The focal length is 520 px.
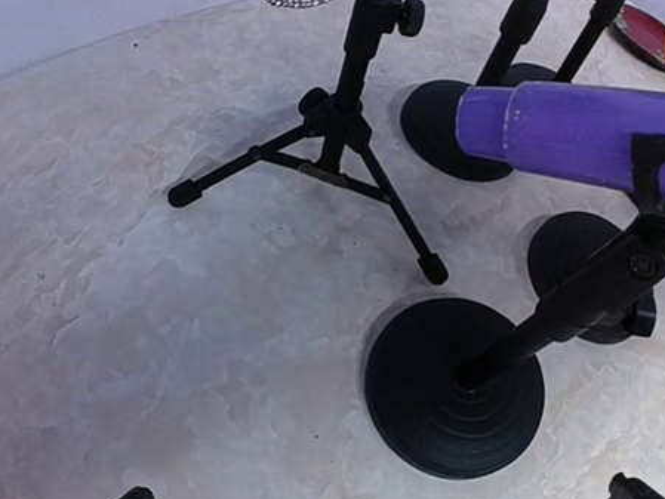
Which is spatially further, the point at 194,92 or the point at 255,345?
the point at 194,92

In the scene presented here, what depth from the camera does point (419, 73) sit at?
46.9cm

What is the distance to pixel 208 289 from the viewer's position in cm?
31.9

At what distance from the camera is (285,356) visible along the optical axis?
11.97 inches

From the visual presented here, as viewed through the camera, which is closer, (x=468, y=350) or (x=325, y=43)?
(x=468, y=350)

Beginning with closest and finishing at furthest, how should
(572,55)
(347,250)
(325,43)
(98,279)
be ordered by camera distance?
1. (98,279)
2. (347,250)
3. (572,55)
4. (325,43)

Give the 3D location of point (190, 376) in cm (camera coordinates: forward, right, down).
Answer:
(28.8, -8.2, 7.2)

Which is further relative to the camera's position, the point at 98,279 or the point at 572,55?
the point at 572,55

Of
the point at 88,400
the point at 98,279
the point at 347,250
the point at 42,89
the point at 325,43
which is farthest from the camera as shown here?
the point at 325,43

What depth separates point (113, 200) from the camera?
1.120ft

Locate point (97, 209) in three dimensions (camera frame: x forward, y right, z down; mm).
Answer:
(336, -162, -28)

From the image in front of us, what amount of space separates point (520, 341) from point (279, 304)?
15.1cm

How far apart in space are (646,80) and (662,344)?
39.4cm

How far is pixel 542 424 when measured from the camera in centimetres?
30.4

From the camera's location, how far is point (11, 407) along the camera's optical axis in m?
0.257

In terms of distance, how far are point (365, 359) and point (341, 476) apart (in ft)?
0.239

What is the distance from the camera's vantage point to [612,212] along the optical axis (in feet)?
1.371

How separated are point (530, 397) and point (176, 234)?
0.819 ft

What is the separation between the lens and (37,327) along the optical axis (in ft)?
0.934

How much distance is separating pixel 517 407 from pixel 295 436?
135 mm

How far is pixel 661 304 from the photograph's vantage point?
0.372 meters

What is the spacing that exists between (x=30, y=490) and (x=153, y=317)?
12.8cm

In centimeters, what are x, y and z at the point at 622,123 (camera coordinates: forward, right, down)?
(13.2, 8.3, -3.7)
